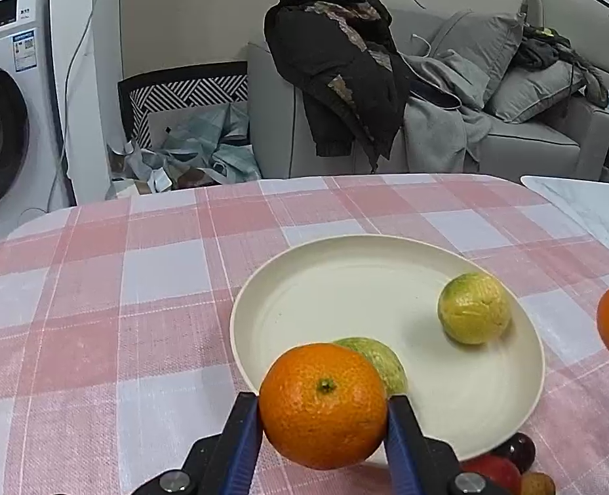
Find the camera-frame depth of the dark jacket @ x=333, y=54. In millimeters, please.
855 mm.
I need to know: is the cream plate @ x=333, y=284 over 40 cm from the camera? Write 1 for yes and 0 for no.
0
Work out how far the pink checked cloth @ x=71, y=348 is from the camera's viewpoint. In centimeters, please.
23.4 cm.
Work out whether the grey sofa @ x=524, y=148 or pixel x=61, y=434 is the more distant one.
The grey sofa @ x=524, y=148.
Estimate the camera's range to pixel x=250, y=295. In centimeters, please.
25.3 cm.
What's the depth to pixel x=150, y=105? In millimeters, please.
1471 mm.
